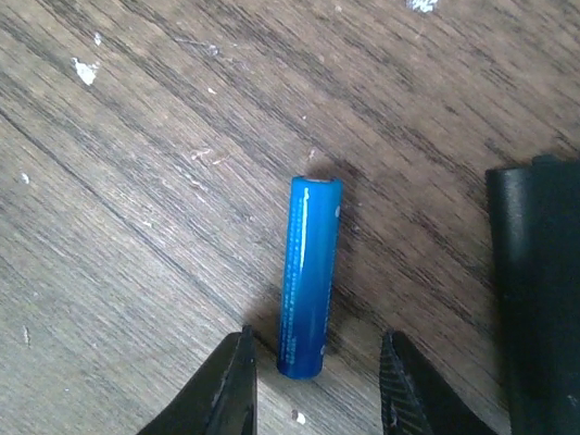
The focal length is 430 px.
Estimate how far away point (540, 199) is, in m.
0.079
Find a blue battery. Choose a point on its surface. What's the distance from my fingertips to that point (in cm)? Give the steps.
Where the fingertips would meet: at (335, 358), depth ≈ 9.5 cm
Blue battery: at (314, 202), depth ≈ 8.3 cm
Ahead = object depth - fingertip depth = 8.3 - 9.5 = -1.2 cm
Right of the fingertips ≈ -0.4 cm
Down from the fingertips ≈ -3.5 cm
Straight-line distance = sqrt(ahead^2 + right^2 + down^2) = sqrt((-1.2)^2 + (-0.4)^2 + (-3.5)^2) = 3.7 cm
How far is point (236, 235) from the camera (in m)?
0.096
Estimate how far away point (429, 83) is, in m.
0.084
